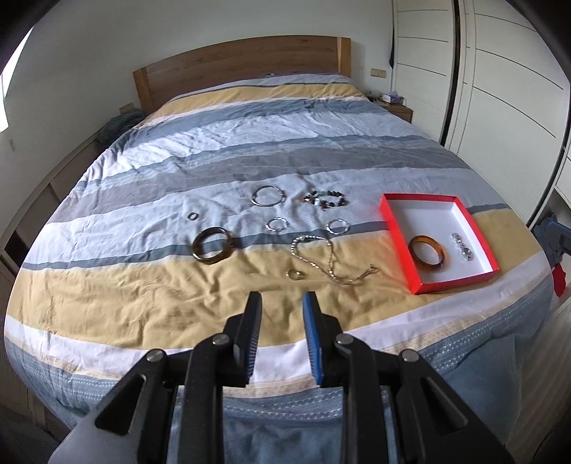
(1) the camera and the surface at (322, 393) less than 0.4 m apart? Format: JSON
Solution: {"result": true}
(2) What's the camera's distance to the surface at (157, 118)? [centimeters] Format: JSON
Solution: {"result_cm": 114.0}
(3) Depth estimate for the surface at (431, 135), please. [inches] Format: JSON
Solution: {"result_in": 52.0}
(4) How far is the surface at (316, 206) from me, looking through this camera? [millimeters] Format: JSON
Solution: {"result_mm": 434}
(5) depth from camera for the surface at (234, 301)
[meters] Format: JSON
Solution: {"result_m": 0.298}
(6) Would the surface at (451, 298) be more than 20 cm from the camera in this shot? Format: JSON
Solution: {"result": true}
